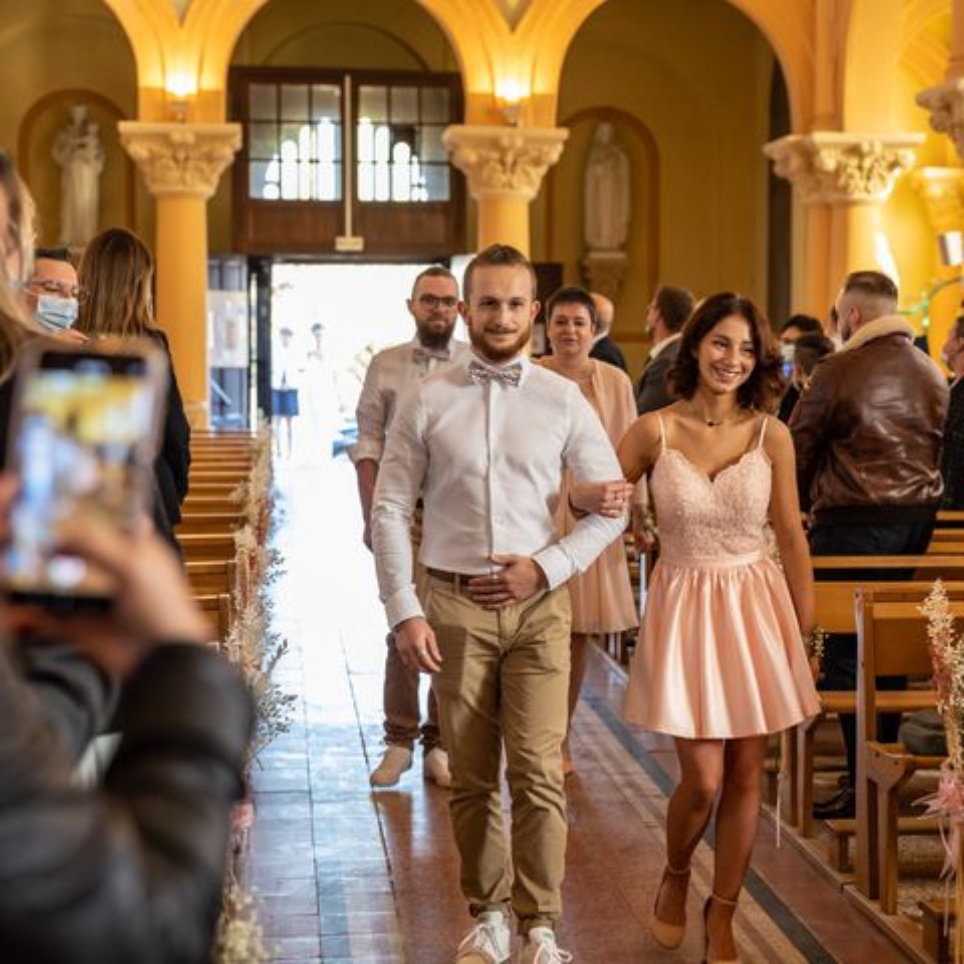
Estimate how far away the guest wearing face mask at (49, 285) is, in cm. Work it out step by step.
Edge pixels: (53, 248), (53, 332)
True span ≈ 23.8 cm
Apparent span = 332 - 248 = 84 px
Focal length ≈ 1940 px
Depth = focal length · true span / apparent span = 1940 · 23.8 / 84 = 549.7 cm
